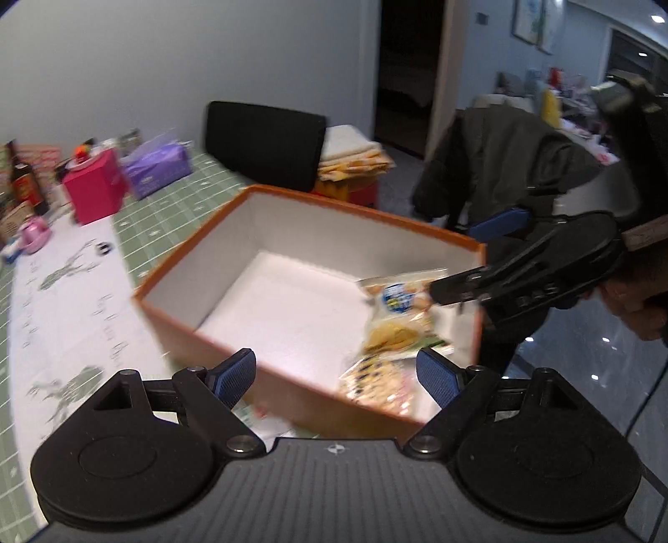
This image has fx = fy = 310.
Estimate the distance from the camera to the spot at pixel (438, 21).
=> Approx. 154.8 cm.
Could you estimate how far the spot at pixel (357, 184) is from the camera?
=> Approx. 100.4 cm.
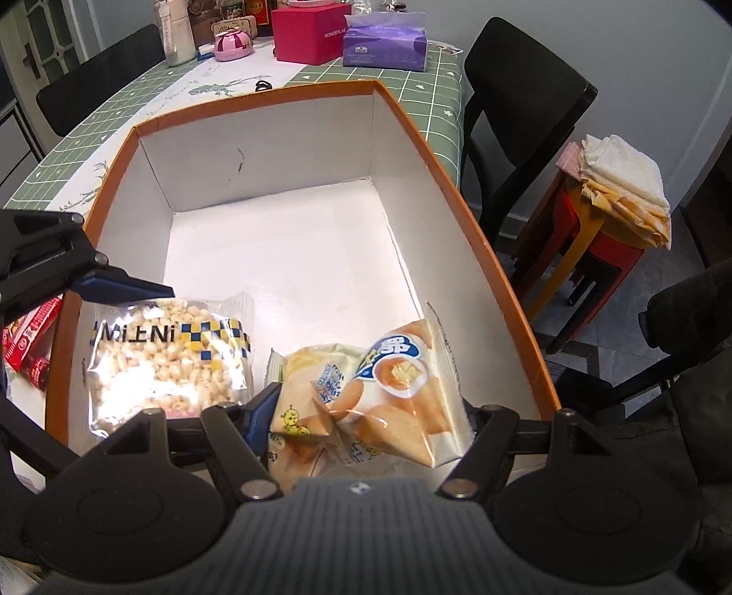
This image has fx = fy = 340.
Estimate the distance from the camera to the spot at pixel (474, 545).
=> Approx. 4.2 cm.
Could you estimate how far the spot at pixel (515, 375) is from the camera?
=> Approx. 13.6 cm.
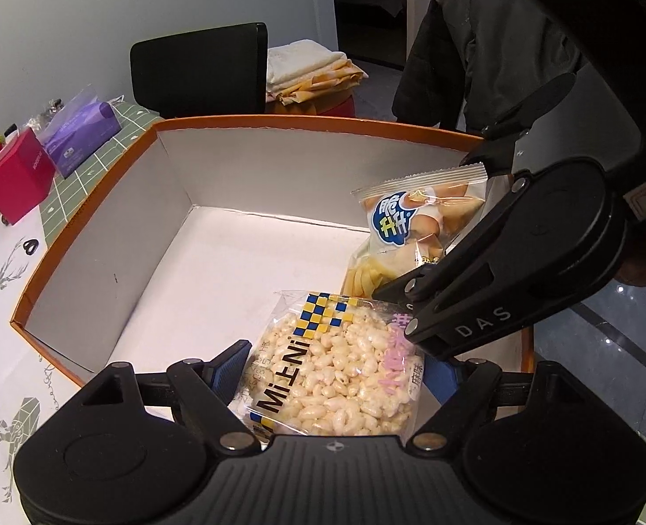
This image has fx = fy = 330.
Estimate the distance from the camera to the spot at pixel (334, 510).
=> Approx. 4.2 cm.
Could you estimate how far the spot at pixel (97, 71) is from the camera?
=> Approx. 60.7 cm.
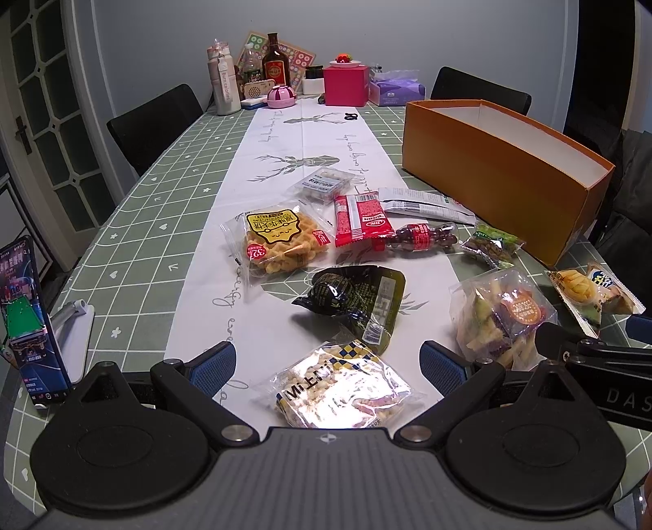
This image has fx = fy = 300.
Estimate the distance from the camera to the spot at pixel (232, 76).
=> Approx. 76.6 cm.
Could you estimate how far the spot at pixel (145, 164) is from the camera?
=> Approx. 67.2 cm.
